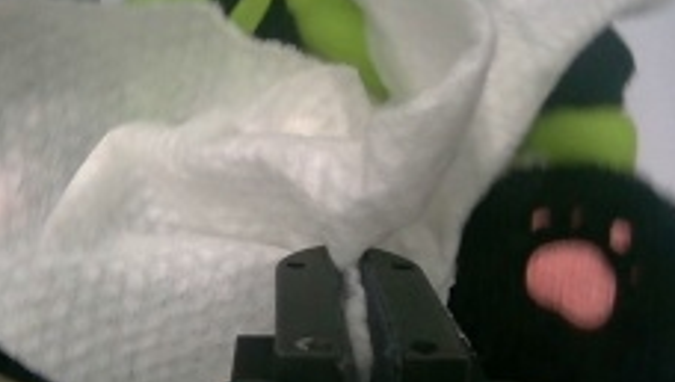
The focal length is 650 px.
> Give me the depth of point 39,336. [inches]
3.9 in
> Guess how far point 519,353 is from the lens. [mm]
87 mm
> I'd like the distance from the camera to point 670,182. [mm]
259 mm
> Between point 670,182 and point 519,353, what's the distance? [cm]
20.2 cm
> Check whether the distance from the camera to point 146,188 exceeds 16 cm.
no
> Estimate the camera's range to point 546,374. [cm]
9.0 cm
